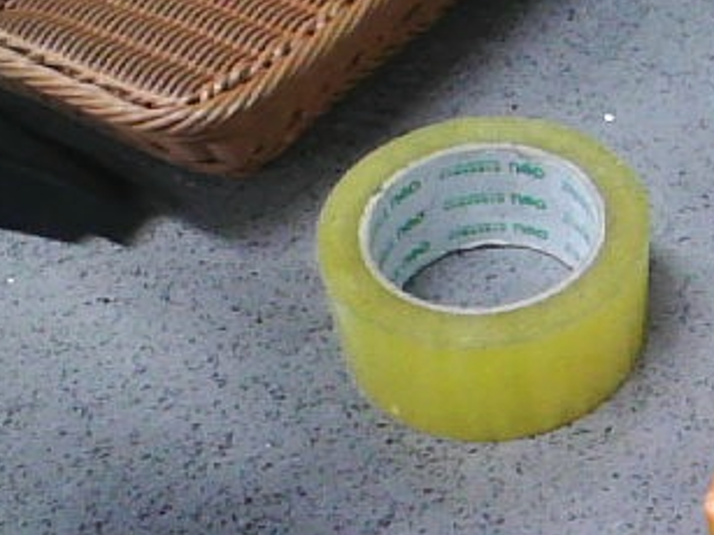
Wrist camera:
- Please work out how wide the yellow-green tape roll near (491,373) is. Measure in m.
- Around 0.104 m.
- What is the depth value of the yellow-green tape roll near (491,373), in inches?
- Around 13.9 in.
